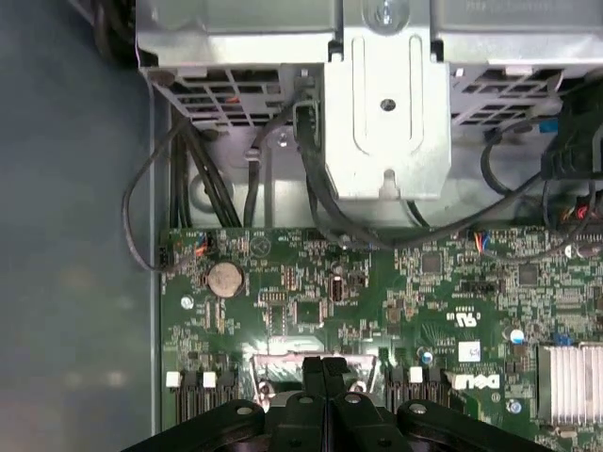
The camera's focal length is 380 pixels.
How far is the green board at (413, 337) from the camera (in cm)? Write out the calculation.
Real size: about 23.6 cm
Endpoints: (161, 323), (555, 346)
Size in the image = sqrt((555 - 161)^2 + (346 - 323)^2) = 395 px
Distance from the camera = focal length * real size / size in the image = 380 * 23.6 / 395 = 22.7 cm
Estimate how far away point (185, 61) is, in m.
0.146
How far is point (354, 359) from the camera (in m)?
0.222
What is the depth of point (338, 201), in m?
0.148
